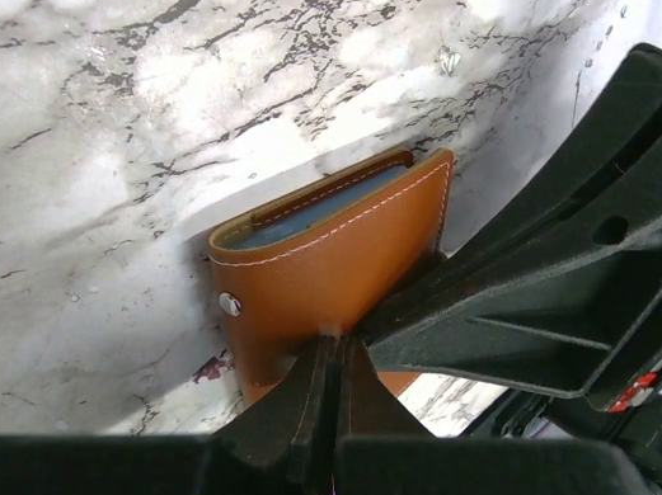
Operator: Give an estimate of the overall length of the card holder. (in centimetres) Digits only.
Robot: 8.2
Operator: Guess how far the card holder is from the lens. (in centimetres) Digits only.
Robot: 12.5
